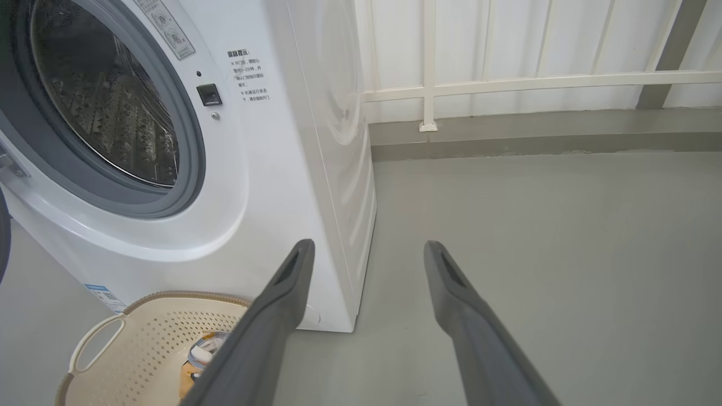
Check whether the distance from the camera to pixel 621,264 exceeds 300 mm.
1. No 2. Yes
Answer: 2
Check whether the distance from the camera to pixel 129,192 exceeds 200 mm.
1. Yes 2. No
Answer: 1
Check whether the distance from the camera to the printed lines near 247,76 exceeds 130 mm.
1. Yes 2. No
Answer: 1
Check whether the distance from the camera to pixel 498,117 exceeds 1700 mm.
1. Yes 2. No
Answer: 2
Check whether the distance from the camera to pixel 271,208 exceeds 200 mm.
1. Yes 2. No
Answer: 1
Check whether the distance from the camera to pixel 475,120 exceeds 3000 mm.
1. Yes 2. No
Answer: 2
